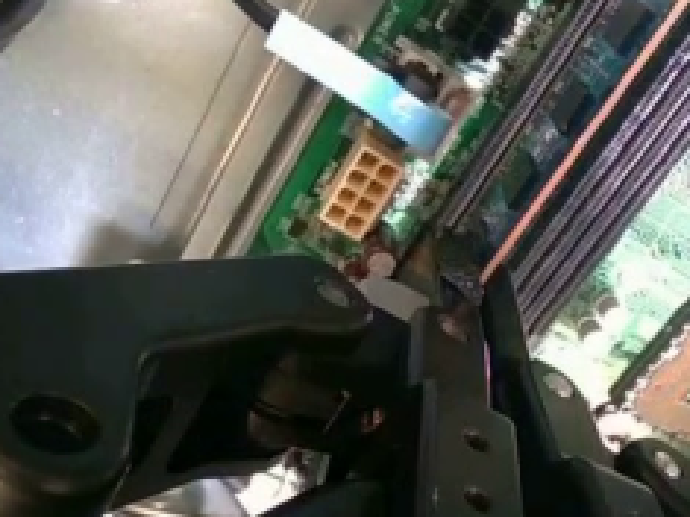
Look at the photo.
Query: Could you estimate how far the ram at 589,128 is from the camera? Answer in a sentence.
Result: The camera's distance to the ram at 589,128 comes out to 16.1 cm.
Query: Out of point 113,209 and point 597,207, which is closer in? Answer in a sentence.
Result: For point 113,209 versus point 597,207, closer to the camera is point 597,207.
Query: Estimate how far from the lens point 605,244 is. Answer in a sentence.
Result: The scene depth at point 605,244 is 17.3 cm.
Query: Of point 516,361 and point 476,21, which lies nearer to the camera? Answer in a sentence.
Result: Measured from the camera, the closer of point 516,361 and point 476,21 is point 516,361.
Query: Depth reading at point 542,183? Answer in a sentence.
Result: The depth of point 542,183 is 16.6 cm.
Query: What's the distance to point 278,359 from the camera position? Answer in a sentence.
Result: From the viewpoint of this photo, point 278,359 is 10.5 cm away.
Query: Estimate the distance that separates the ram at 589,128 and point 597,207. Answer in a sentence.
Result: The ram at 589,128 and point 597,207 are 1.8 cm apart.
